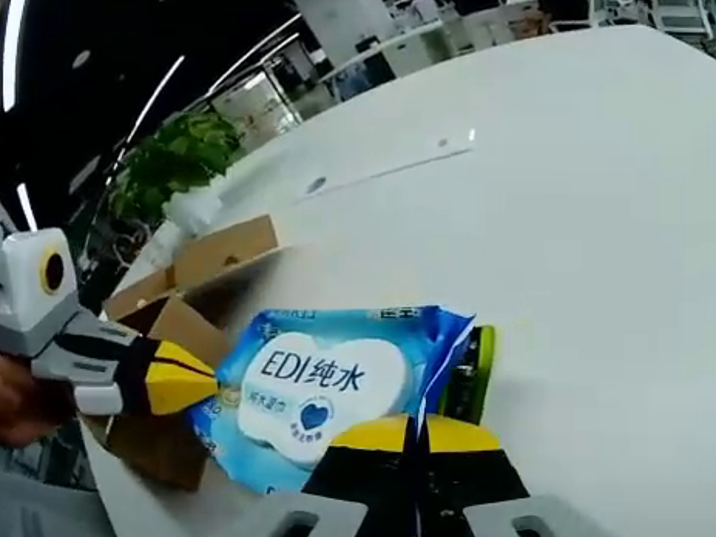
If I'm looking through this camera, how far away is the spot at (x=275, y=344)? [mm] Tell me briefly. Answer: Looking through the camera, the spot at (x=275, y=344) is about 191 millimeters away.
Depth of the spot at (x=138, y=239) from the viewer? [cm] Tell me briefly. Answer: The spot at (x=138, y=239) appears at a camera distance of 515.2 centimeters.
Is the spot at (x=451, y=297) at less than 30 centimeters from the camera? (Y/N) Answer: Y
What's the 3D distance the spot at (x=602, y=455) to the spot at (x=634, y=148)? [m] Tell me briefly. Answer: Taking depth into account, the spot at (x=602, y=455) and the spot at (x=634, y=148) are 0.251 meters apart.
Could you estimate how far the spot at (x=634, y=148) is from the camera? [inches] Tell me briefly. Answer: The distance from the camera to the spot at (x=634, y=148) is 7.6 inches.
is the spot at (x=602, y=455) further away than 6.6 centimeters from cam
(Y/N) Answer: Y
